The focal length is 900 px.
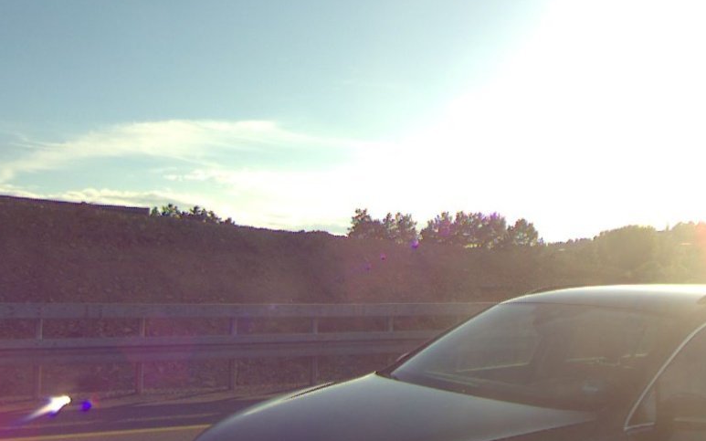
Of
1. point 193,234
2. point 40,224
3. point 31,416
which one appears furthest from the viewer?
point 193,234

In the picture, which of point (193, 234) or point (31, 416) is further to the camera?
point (193, 234)

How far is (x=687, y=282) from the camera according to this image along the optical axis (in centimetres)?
2931

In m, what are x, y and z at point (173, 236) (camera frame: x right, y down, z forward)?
(-4.19, 0.38, 20.76)

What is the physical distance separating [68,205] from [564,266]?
1472 cm

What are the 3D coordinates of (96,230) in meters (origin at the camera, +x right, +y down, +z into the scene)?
(-5.69, 0.22, 19.67)

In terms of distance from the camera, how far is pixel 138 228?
20.3 meters

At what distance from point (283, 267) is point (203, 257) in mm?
2044

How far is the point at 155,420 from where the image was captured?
9.06m

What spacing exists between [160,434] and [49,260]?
11092 millimetres

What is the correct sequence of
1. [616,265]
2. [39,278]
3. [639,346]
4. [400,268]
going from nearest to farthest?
1. [639,346]
2. [39,278]
3. [400,268]
4. [616,265]

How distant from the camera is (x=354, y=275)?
2218 cm

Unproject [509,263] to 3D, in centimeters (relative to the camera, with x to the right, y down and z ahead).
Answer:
(444, 122, 2591)

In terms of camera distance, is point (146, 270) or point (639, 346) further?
point (146, 270)

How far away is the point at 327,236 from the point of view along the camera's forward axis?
23.3 meters

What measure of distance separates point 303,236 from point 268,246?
104 centimetres

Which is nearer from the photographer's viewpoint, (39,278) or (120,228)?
(39,278)

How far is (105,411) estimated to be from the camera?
955 centimetres

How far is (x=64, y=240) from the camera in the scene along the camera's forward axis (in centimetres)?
1900

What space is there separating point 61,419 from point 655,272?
80.7 ft

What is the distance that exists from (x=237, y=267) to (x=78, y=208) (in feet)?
12.5

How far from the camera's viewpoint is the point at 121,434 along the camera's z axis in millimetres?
8053

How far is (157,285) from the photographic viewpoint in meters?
18.9
